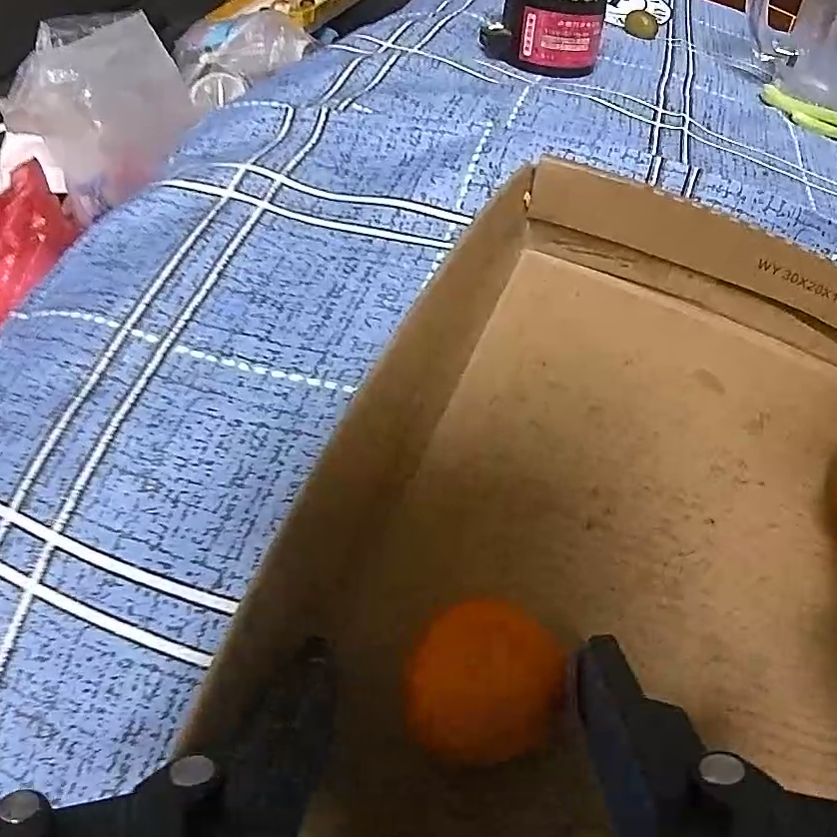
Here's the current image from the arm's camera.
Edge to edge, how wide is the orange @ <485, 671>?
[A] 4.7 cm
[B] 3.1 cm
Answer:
B
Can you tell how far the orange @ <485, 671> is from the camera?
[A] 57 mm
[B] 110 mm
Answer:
B
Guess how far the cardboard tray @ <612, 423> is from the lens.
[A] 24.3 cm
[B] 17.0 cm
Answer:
B
